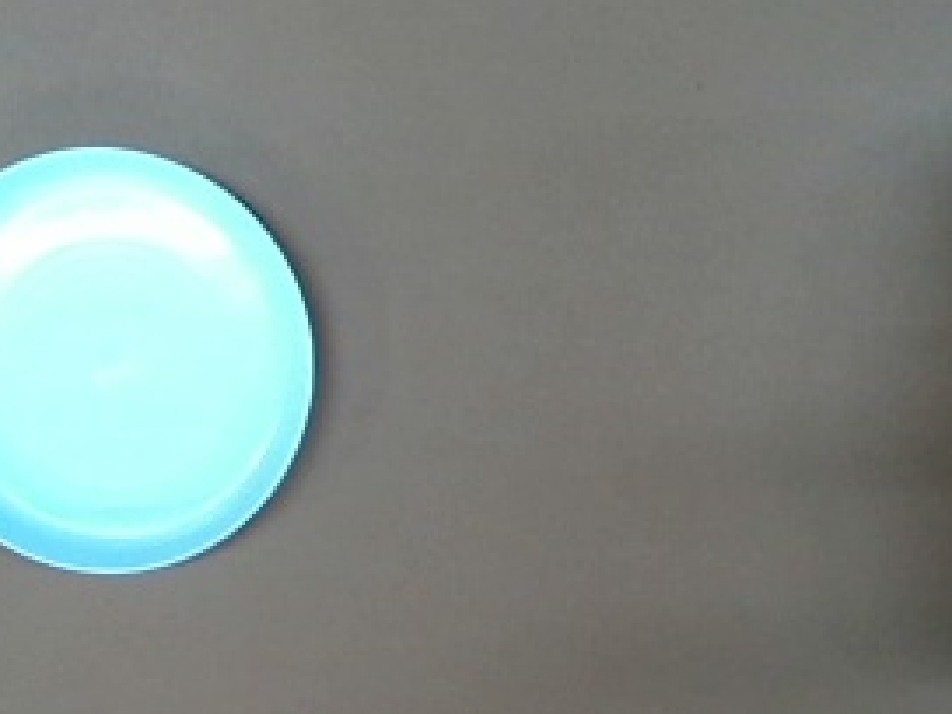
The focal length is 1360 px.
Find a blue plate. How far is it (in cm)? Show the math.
Pixel: (103, 320)
Edges: (105, 148), (105, 572)
Size in the image = 572 - 148 = 424 px
Physical size: about 18.4 cm
Depth = focal length * physical size / size in the image = 1360 * 18.4 / 424 = 59.0 cm
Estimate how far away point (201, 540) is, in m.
0.606
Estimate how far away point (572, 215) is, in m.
0.590
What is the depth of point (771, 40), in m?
0.574
